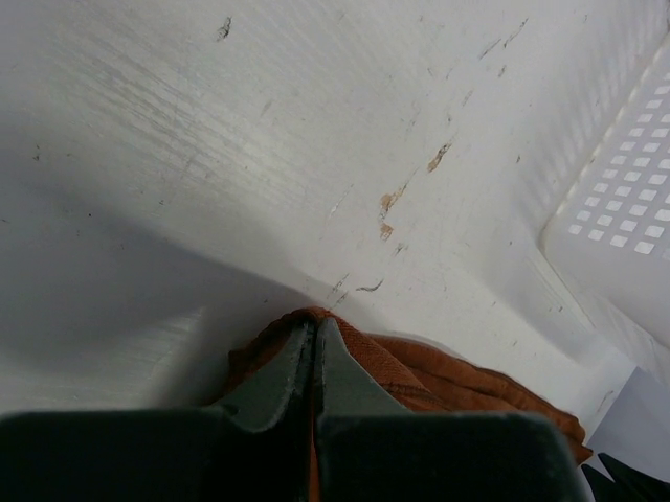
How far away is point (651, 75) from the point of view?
0.27 m

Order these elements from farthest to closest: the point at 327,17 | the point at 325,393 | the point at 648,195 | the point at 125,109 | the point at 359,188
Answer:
1. the point at 648,195
2. the point at 359,188
3. the point at 327,17
4. the point at 125,109
5. the point at 325,393

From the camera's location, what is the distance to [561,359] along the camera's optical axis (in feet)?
1.40

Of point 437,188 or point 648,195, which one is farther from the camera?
point 648,195

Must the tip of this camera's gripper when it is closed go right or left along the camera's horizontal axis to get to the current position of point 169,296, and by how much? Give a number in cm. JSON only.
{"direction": "left", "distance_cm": 4.8}

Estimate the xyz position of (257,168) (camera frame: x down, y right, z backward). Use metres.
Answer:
(-0.028, -0.028, -0.133)

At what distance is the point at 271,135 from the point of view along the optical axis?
13.2 cm

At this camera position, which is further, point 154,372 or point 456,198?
point 456,198

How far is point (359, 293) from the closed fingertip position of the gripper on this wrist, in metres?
0.04

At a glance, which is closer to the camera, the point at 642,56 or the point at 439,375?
the point at 439,375

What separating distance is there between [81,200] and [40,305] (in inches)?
1.25

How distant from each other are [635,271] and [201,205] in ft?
0.74

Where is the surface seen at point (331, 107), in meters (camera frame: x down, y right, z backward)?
(-0.051, -0.004, -0.141)

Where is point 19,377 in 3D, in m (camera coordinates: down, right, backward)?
(0.035, -0.091, -0.114)

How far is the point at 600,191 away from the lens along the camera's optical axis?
256 mm

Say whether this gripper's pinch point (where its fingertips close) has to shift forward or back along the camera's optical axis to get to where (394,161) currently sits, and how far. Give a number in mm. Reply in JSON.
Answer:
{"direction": "forward", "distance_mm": 21}

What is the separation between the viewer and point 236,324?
0.502ft

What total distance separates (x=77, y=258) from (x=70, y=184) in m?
0.02

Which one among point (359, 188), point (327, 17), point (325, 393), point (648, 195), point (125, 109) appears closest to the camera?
point (325, 393)

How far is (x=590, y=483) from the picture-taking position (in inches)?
23.76

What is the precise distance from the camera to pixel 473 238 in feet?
0.76

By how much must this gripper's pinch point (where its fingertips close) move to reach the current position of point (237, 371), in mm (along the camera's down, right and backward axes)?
(22, -33, -11)

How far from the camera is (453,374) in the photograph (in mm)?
258

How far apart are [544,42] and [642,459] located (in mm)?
845

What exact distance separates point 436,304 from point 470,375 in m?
0.08

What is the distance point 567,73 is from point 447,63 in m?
0.10

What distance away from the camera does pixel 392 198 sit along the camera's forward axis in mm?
177
